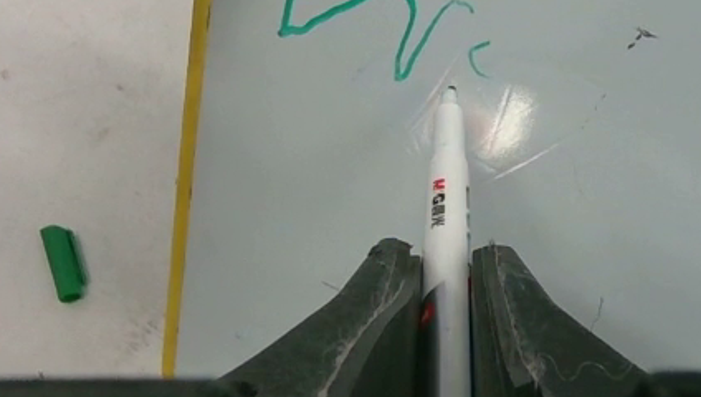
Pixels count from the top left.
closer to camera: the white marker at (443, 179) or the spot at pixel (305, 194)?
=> the white marker at (443, 179)
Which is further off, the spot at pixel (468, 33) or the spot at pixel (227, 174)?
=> the spot at pixel (227, 174)
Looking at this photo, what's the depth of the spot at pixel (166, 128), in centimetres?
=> 43.0cm
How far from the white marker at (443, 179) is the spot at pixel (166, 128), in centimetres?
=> 29.5cm
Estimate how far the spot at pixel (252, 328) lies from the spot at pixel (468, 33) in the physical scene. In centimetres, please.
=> 15.0cm
